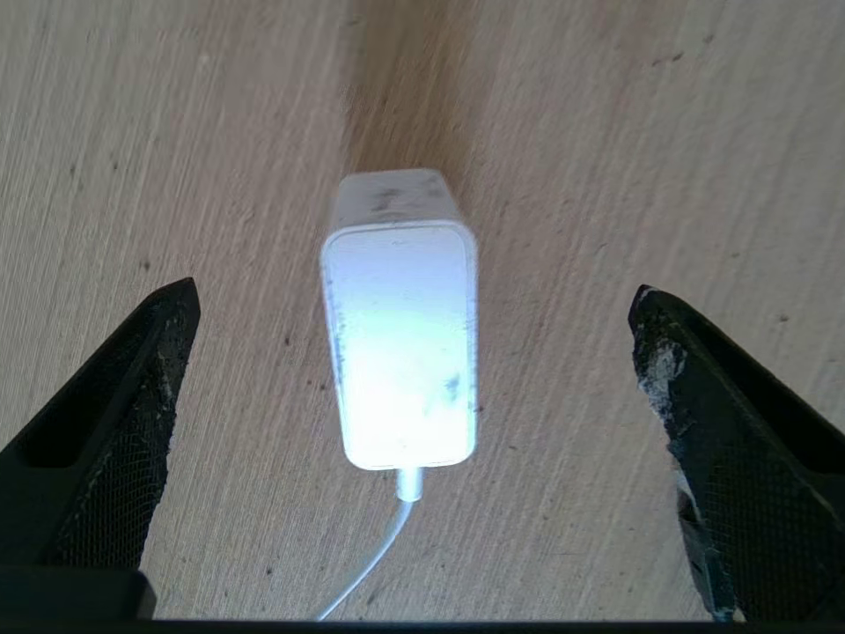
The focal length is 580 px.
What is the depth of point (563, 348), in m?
0.162
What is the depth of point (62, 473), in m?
0.068
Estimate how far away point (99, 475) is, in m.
0.070
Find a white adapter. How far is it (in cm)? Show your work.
Pixel: (402, 343)
Endpoints: (329, 340), (477, 332)
Span in the image = sqrt((477 - 329)^2 + (340 - 332)^2) = 148 px
True span: about 2.5 cm
Distance from the camera = focal length * true span / span in the image = 580 * 2.5 / 148 = 9.8 cm
